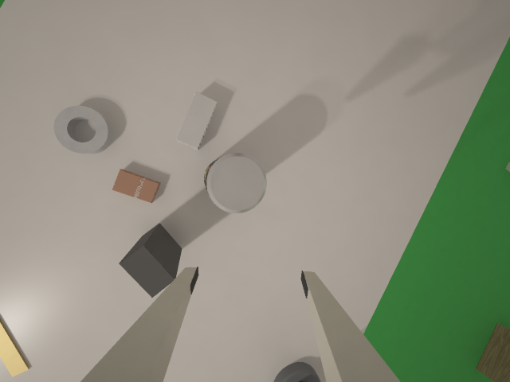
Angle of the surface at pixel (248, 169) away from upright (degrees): 90 degrees
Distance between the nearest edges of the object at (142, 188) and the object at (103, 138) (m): 0.035 m
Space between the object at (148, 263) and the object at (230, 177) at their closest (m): 0.085 m
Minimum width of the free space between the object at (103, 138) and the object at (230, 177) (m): 0.133 m
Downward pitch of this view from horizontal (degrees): 75 degrees
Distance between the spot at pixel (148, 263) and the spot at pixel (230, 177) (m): 0.129 m
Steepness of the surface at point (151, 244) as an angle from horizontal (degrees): 90 degrees
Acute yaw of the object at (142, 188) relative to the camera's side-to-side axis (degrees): 22 degrees
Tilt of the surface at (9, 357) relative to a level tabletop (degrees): 0 degrees
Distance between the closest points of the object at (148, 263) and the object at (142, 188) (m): 0.033 m
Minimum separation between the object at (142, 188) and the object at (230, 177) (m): 0.062 m
